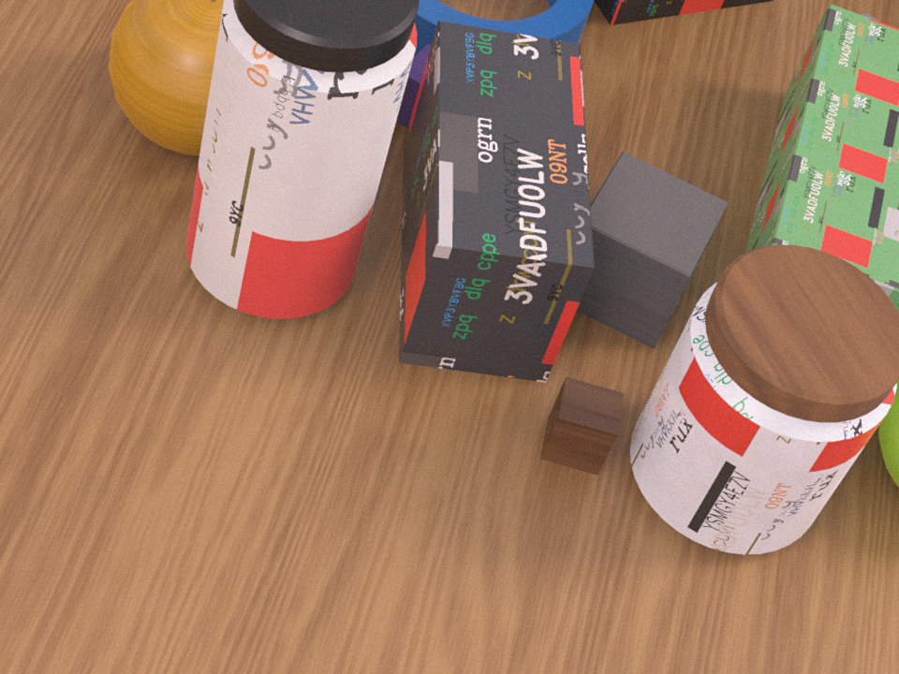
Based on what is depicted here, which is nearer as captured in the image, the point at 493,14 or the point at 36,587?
the point at 36,587

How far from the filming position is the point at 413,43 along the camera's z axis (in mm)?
646

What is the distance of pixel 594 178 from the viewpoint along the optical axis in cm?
81.3

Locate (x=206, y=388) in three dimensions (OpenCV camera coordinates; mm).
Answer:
(-93, 20, 697)

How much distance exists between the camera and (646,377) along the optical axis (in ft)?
2.452

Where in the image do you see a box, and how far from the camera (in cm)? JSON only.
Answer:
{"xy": [494, 204], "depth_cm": 68.7}

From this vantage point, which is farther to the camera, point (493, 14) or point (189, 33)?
point (493, 14)

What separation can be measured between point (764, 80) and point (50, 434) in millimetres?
399

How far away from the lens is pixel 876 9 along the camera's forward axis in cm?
93.4

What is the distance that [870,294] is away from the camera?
660 millimetres

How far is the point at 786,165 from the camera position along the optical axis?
0.775 m

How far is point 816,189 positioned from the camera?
0.753 metres

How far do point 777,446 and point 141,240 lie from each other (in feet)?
0.880

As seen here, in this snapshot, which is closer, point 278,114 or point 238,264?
point 278,114

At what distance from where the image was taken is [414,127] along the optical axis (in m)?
0.773

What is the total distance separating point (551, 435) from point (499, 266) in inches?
2.75

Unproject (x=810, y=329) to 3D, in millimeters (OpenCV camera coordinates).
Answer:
(127, -3, 643)

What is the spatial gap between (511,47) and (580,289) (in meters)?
0.117
